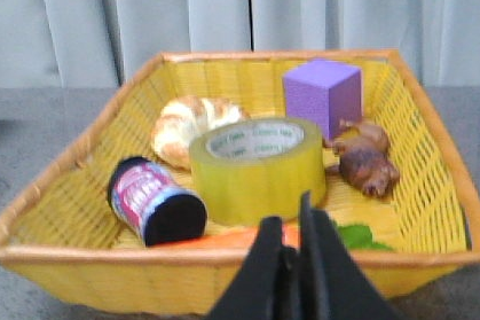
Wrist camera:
[request] In the photo, does the purple cube @ (323, 90) appear to the left of the hand? (yes/no)
[reply] No.
[request] What's the distance from the claw tips to the tape @ (254, 166)? Tell me briefly.
[reply] About 299 mm straight-line.
[request] Tell me the along-axis distance from the gripper's tips to the purple cube @ (323, 90). Tell me briefly.
[reply] 420 mm or so.
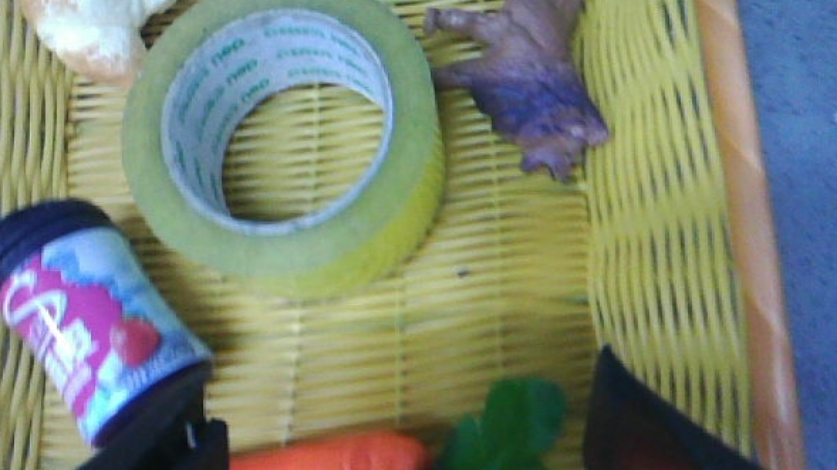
[request] In the photo, does the yellow basket @ (645, 257) appear to the left of the hand? (yes/no)
[reply] No.
[request] What's the distance from the claw tips to the tape @ (267, 34)? Tell me briefly.
[reply] About 189 mm straight-line.
[request] Tell me the along-axis distance from the gripper's tips to the yellow basket @ (645, 257). Tell me briefly.
[reply] 129 mm or so.
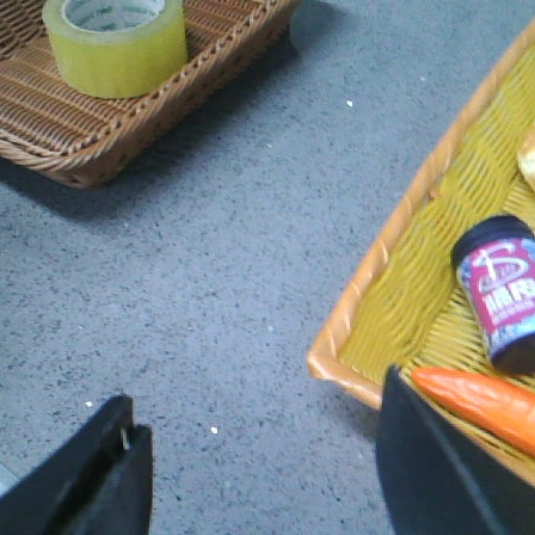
[request] In the photo, does the small dark can @ (530, 331) appear to the left of the hand? (yes/no)
[reply] No.
[request] What's the distance from the claw tips to the pink label @ (511, 287)? Tell me briefly.
[reply] About 237 mm straight-line.
[request] Tell me the along-axis distance from the gripper's tips to the small dark can @ (530, 331). Tell me briefly.
[reply] 167 mm or so.
